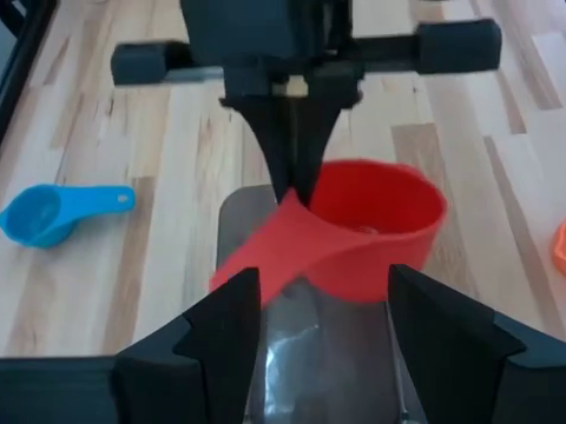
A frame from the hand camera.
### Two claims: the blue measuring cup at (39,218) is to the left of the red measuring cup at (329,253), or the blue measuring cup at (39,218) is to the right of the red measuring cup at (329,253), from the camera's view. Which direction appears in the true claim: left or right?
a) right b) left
b) left

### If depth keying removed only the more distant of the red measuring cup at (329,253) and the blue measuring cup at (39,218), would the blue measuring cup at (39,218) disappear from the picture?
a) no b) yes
b) yes

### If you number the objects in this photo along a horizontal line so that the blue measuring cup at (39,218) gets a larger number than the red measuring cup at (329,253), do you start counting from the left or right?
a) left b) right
b) right

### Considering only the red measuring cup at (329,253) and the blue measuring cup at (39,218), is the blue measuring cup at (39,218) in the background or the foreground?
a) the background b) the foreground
a) the background

